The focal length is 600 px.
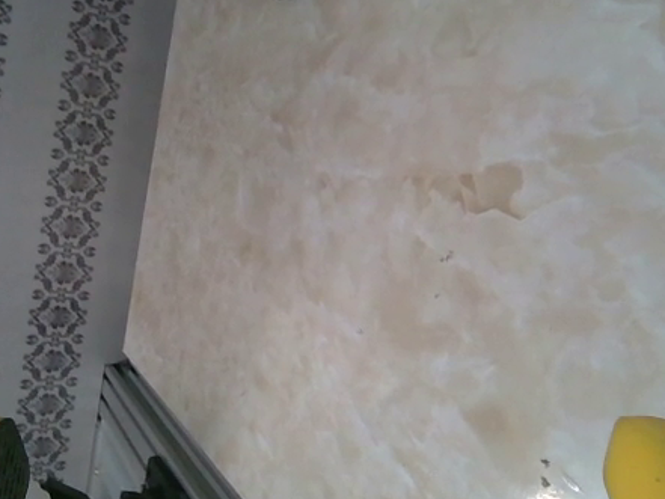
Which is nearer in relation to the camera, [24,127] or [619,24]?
[619,24]

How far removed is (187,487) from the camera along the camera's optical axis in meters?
0.556

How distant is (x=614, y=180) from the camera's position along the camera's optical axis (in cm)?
25.1

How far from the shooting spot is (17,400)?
0.748 metres

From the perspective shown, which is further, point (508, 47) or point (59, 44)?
point (59, 44)

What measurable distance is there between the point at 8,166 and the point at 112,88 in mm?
157

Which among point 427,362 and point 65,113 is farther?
point 65,113

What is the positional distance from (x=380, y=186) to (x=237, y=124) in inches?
8.43

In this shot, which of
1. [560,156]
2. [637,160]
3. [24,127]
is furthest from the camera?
[24,127]

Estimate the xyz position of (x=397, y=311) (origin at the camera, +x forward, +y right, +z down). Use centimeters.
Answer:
(35.2, 3.8, 3.6)

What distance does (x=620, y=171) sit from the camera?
0.248 meters

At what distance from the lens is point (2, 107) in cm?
66.6

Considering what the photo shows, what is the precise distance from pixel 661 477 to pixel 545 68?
0.773 feet

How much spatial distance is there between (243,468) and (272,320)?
0.413 feet

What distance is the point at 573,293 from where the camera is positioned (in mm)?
263

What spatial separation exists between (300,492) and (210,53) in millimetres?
422

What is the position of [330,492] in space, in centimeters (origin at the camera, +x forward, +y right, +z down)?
(39.2, -0.1, 15.8)

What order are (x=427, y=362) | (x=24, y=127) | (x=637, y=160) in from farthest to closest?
(x=24, y=127), (x=427, y=362), (x=637, y=160)

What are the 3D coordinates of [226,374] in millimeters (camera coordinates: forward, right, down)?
(520, -92, 109)

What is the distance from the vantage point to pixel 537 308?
0.277 m

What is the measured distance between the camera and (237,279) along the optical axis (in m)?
0.513

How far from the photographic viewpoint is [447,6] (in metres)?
0.333

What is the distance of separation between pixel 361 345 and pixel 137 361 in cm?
41.5
